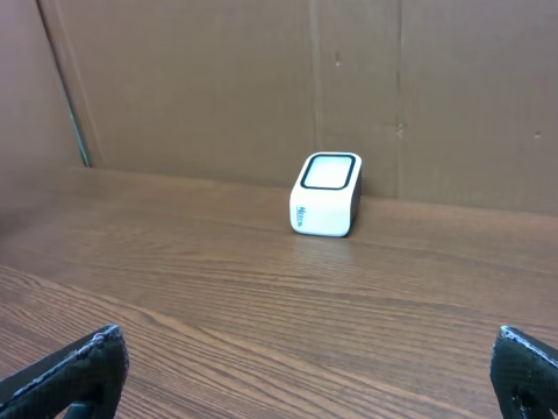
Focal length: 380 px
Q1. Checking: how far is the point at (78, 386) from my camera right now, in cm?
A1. Its depth is about 7.9 centimeters.

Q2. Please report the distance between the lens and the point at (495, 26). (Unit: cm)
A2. Somewhere near 48.0 centimeters.

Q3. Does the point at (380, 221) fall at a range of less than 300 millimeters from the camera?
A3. no

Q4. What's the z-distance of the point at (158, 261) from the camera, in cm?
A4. Roughly 52.8 centimeters from the viewpoint.

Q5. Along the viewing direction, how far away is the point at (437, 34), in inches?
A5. Looks like 20.5 inches.

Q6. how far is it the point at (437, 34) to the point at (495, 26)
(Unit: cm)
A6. About 7.5 centimeters.

